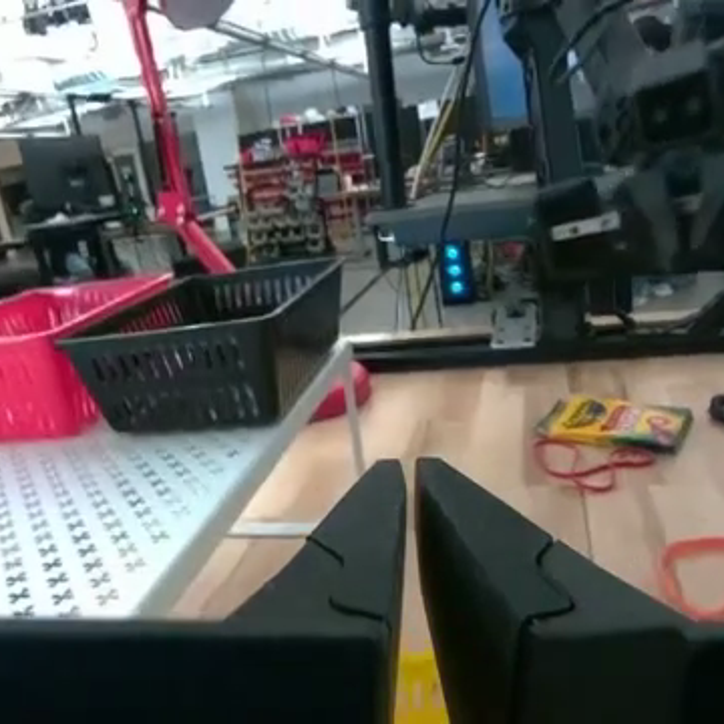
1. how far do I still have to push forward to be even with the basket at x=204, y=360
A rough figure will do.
17 cm.
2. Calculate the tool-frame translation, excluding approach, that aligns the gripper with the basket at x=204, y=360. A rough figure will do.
Left by 7 cm / down by 4 cm.
